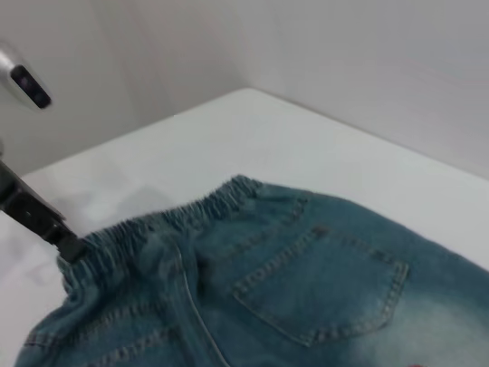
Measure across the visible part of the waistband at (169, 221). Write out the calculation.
True size ≈ 22.1 cm
Edge pixels: (62, 273), (254, 180)
Size in pixels = √((254 - 62)² + (273 - 180)²) = 213 px
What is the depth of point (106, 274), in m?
0.495
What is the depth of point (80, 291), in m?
0.481
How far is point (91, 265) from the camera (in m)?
0.494
